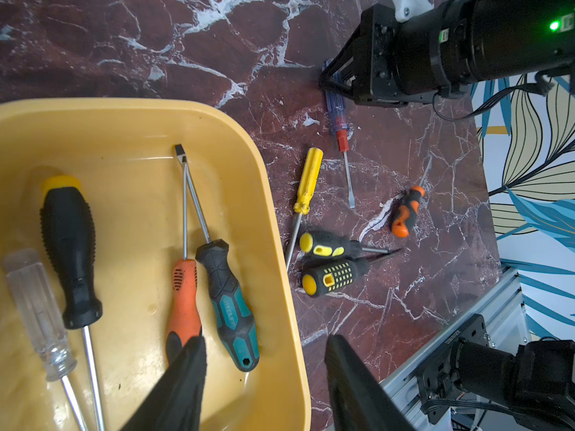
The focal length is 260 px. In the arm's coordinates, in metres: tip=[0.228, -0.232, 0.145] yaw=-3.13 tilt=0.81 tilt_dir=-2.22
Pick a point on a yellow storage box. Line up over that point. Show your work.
Yellow storage box: at (137, 105)
Where the gripper would land: (183, 293)
Offset right in the image ≈ -0.041 m
Offset up in the image ≈ 0.105 m
Image right, in the arm's axes = (cos(yaw), sin(yaw)) = (cos(-3.13), sin(-3.13)) = (-1.000, -0.012)
Image up, in the arm's axes = (-sin(yaw), cos(yaw)) = (0.012, -1.000)
Move = offset right · image right + offset up · image up = -0.041 · (-1.000, -0.012) + 0.105 · (0.012, -1.000) = (0.042, -0.105) m
Target = tip + move = (0.228, -0.232) + (0.042, -0.105) = (0.270, -0.337) m
Length of the move = √(0.042² + (-0.105)²) = 0.113 m
Lined up already (within 0.02 m)? 0.113 ≥ 0.02, so no
